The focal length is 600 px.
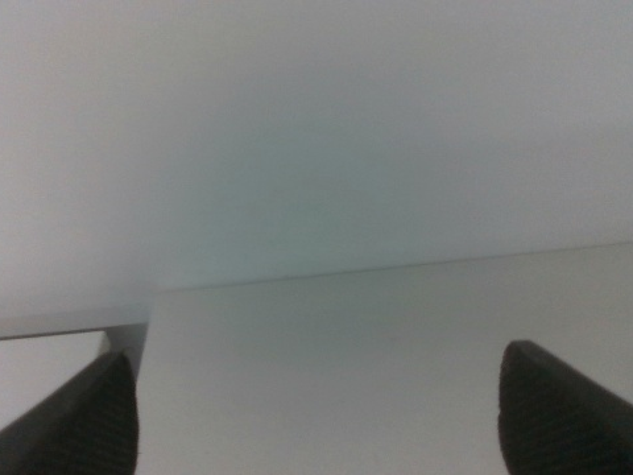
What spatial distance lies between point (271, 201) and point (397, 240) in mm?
167

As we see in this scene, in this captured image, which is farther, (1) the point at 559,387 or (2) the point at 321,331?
(2) the point at 321,331

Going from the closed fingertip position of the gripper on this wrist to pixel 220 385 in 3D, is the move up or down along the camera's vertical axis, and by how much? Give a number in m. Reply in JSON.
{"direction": "down", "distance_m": 0.129}

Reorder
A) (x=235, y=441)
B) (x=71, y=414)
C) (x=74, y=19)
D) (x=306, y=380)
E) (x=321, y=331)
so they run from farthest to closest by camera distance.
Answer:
(x=321, y=331) → (x=306, y=380) → (x=235, y=441) → (x=74, y=19) → (x=71, y=414)

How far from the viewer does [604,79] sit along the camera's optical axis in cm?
62.7

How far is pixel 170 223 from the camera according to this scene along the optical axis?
699 mm

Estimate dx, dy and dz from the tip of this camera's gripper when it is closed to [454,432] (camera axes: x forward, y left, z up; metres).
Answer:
(0.456, -0.131, -0.154)

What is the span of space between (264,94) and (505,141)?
0.882 ft

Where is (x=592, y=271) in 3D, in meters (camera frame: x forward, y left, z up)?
(0.719, -0.325, -0.040)

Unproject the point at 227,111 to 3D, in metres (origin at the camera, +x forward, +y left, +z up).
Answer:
(0.618, 0.092, 0.131)

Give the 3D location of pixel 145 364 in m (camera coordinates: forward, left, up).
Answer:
(0.675, 0.194, -0.145)

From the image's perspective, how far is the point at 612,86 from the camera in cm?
63.2

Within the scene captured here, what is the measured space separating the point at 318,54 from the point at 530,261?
36.6cm

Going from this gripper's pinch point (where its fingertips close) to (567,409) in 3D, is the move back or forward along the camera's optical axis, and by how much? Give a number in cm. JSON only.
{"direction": "back", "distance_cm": 2.7}

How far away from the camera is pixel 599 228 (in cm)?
75.0

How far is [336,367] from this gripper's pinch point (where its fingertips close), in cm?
53.8

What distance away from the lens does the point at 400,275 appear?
74.6cm

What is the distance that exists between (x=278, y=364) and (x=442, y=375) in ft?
0.57

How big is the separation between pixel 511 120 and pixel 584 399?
598 mm

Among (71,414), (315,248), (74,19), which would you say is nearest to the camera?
(71,414)

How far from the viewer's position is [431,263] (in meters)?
0.76

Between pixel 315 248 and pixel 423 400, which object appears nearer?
pixel 423 400

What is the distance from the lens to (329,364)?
0.65 m

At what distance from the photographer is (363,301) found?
717 millimetres

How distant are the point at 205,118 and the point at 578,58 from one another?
1.254 feet

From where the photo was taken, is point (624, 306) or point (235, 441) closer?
point (235, 441)

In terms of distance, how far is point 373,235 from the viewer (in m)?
0.73
